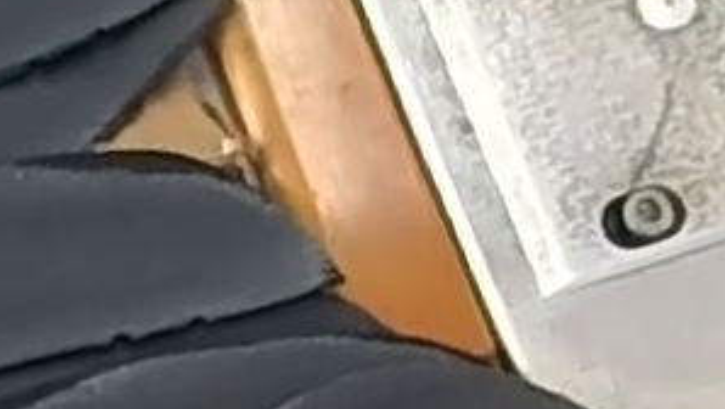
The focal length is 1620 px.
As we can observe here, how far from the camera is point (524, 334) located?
1.091 ft

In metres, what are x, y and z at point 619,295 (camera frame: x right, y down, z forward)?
(0.052, 0.019, 0.332)

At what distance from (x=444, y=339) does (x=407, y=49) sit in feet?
0.215

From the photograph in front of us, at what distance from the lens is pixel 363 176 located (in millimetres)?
344

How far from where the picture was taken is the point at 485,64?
349 mm

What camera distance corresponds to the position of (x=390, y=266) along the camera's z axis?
336 mm

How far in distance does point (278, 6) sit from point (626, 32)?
76mm

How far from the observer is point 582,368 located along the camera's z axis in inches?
13.00

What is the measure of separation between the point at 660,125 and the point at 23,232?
135mm

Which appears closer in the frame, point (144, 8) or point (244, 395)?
point (244, 395)

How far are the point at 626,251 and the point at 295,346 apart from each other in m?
0.070

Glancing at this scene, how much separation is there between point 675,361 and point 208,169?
0.105m

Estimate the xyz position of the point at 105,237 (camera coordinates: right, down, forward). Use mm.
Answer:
(-54, 7, 338)

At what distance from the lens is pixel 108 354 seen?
1.067ft

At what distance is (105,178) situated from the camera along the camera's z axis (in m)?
0.345

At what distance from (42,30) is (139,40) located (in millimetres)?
22

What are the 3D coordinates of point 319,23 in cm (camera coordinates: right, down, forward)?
(-0.9, -4.0, 35.8)

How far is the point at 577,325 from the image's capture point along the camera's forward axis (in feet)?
1.089

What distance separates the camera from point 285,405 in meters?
0.321
